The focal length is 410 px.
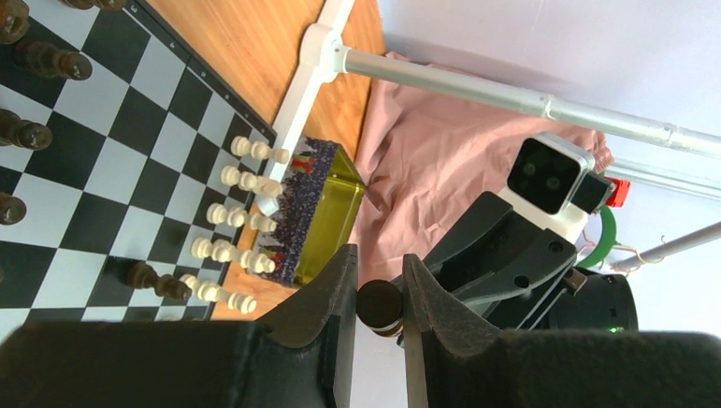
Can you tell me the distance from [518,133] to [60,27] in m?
0.641

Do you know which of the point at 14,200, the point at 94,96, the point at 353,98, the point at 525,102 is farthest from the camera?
the point at 353,98

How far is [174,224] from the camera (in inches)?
11.53

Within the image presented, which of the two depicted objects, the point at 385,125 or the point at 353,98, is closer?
the point at 353,98

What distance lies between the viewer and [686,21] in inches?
19.82

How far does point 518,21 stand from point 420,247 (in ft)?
1.297

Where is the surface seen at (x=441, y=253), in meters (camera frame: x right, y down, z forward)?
(0.044, 0.026, 0.215)

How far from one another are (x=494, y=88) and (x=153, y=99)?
300mm

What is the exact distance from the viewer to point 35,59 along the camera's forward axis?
0.572 ft

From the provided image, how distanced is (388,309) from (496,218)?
0.412 ft

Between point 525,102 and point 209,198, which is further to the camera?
point 525,102

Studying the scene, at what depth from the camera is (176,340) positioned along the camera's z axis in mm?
34

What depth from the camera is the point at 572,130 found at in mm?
661

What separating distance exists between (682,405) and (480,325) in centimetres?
5.1

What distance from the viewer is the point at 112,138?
22.8 centimetres

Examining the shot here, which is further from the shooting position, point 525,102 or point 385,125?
point 385,125

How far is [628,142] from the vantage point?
73.9 cm

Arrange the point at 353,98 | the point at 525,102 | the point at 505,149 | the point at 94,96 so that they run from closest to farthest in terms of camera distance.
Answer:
1. the point at 94,96
2. the point at 525,102
3. the point at 353,98
4. the point at 505,149

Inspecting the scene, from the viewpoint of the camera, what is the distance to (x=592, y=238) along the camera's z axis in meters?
0.800

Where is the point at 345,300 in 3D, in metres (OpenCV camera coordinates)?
(-0.003, 0.023, 0.096)

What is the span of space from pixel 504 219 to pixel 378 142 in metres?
0.487

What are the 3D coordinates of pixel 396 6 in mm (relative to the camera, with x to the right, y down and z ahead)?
(59, -315, 642)

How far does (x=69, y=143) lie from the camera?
0.206m
